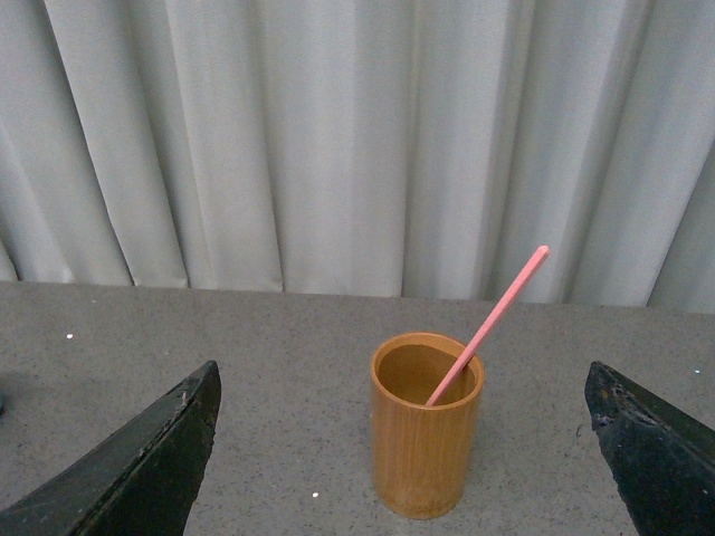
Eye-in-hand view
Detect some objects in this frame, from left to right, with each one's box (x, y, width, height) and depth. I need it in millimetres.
1. white curtain: [0, 0, 715, 313], 533 mm
2. brown cup: [371, 333, 114, 186], 316 mm
3. pink stick: [426, 246, 124, 160], 294 mm

